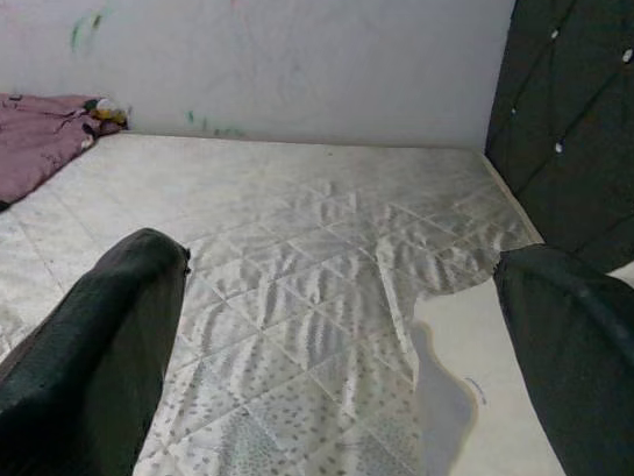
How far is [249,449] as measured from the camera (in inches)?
20.62

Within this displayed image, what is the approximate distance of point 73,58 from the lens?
52.16 inches

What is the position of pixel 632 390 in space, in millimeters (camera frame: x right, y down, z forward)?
(42, 20, 65)

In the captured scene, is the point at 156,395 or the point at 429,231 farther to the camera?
the point at 429,231

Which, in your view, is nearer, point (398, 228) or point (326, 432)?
point (326, 432)

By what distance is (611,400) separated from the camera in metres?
0.069

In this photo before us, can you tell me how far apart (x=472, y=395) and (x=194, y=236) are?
611 mm

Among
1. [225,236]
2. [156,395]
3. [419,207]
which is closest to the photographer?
[156,395]

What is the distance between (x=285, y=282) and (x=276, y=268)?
4.2 centimetres

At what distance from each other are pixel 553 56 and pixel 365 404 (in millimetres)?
762

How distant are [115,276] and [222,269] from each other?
753 millimetres

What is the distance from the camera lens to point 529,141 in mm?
1007

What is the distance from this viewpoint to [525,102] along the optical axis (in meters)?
1.047

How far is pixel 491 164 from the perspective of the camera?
1.224 meters

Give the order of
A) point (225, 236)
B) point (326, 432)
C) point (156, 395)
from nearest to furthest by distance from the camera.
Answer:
point (156, 395), point (326, 432), point (225, 236)

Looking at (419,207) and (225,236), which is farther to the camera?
(419,207)

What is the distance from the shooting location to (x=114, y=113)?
4.461 feet

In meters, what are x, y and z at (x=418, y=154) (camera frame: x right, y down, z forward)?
(0.271, -0.225, 1.284)

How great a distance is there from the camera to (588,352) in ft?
0.242

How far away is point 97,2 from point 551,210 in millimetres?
1227

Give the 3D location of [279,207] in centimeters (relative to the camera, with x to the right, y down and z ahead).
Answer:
(-8.1, -6.4, 101.4)

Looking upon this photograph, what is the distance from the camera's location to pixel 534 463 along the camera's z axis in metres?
0.363

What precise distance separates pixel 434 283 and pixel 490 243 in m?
0.181
